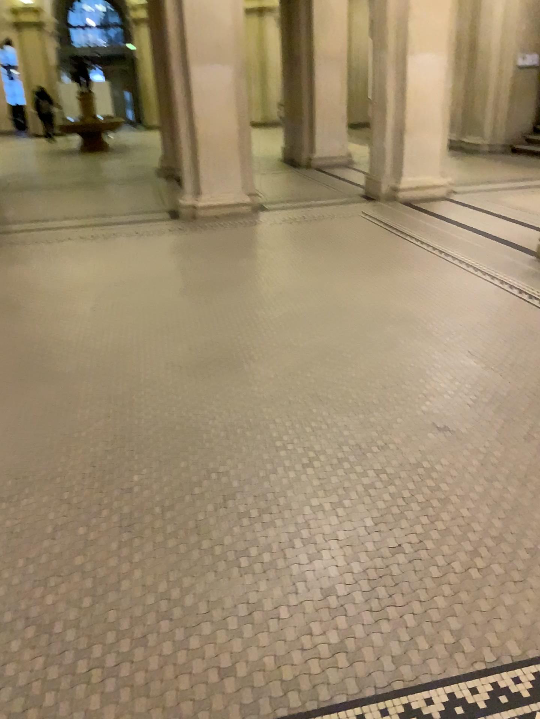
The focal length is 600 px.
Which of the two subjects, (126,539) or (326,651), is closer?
(326,651)

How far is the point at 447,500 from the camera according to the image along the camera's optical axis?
88.9 inches

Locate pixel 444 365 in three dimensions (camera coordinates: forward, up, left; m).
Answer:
(3.31, -0.07, -0.97)

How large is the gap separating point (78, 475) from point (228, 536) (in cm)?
78

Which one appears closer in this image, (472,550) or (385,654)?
(385,654)

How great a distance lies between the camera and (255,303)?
4.39 metres

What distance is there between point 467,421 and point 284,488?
97 cm

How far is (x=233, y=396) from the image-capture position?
10.1 feet

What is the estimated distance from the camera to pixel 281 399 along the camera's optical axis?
9.94ft

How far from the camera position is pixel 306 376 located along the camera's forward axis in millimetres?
3254

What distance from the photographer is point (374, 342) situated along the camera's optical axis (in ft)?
11.9

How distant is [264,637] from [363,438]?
3.70 feet

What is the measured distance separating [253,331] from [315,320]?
0.44m

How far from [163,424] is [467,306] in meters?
2.37

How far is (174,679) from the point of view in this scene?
161 centimetres

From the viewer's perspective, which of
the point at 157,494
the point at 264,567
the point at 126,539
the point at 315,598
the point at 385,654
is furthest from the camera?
the point at 157,494

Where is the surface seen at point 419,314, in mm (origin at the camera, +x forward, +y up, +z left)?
(4047, 251, -1016)

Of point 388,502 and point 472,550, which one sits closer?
point 472,550

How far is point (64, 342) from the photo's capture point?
3.88 metres

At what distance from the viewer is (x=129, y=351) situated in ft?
12.1

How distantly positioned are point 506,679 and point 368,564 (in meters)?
0.52

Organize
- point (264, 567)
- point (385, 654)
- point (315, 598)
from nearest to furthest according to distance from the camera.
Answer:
point (385, 654) → point (315, 598) → point (264, 567)

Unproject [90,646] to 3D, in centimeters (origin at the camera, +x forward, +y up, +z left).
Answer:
(173, -85, 51)
